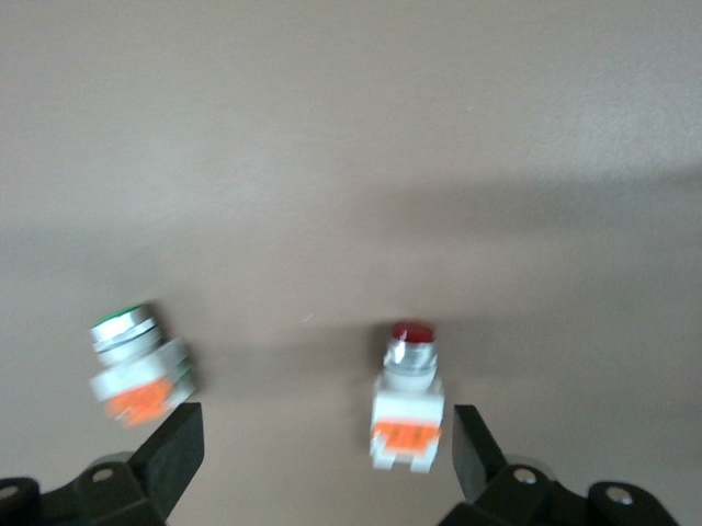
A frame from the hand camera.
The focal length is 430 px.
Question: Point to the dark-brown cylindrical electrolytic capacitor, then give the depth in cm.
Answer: The camera can't see the dark-brown cylindrical electrolytic capacitor from here.

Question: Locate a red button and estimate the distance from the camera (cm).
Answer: (x=409, y=400), 22.5cm

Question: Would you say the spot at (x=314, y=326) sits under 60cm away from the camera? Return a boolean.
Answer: True

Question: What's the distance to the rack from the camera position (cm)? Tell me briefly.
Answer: I can't see the rack here.

